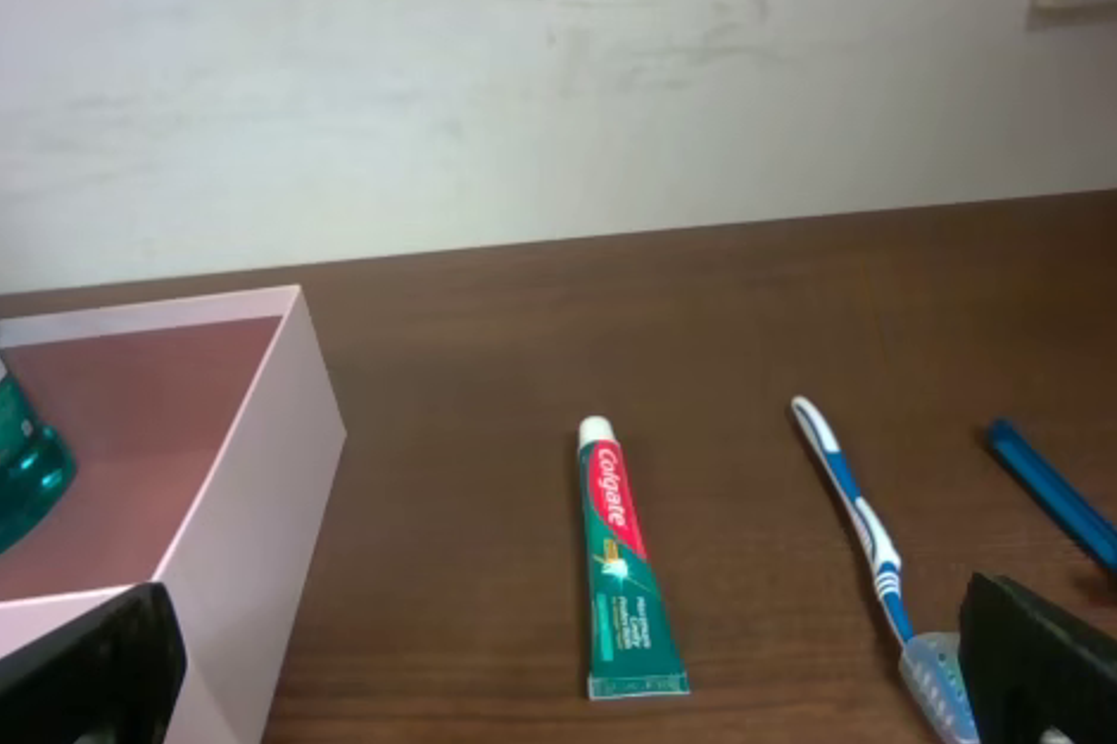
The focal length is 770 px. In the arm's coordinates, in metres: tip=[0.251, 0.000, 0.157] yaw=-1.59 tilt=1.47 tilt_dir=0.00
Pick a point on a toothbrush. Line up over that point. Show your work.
Toothbrush: pixel (949, 704)
Going straight down, the gripper lands: below the image
Offset right in the image ≈ 0.045 m
Offset up in the image ≈ -0.010 m, ignoring height (the point only appears above the landing spot because of the viewpoint)
Image right, in the arm's axes = (cos(yaw), sin(yaw)) = (cos(-1.59), sin(-1.59)) = (-0.019, -1.000)
Image up, in the arm's axes = (-sin(yaw), cos(yaw)) = (1.000, -0.019)
Move = offset right × image right + offset up × image up = 0.045 × (-0.019, -1.000) + (-0.010) × (1.000, -0.019) = (-0.011, -0.045) m
New position = tip + move = (0.251, 0.000) + (-0.011, -0.045) = (0.240, -0.045) m
Distance to move = √((-0.011)² + (-0.045)²) = 0.046 m
Lined up to begin with (within 0.02 m)? 0.046 ≥ 0.02, so no
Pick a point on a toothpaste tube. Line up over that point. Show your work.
Toothpaste tube: pixel (638, 664)
Going straight down, the gripper lands: below the image
Offset right in the image ≈ 0.014 m
Offset up in the image ≈ 0.111 m
Image right, in the arm's axes = (cos(yaw), sin(yaw)) = (cos(-1.59), sin(-1.59)) = (-0.019, -1.000)
Image up, in the arm's axes = (-sin(yaw), cos(yaw)) = (1.000, -0.019)
Move = offset right × image right + offset up × image up = 0.014 × (-0.019, -1.000) + 0.111 × (1.000, -0.019) = (0.111, -0.016) m
New position = tip + move = (0.251, 0.000) + (0.111, -0.016) = (0.362, -0.016) m
Distance to move = √(0.111² + (-0.016)²) = 0.112 m
Lined up to begin with (within 0.02 m)? 0.112 ≥ 0.02, so no
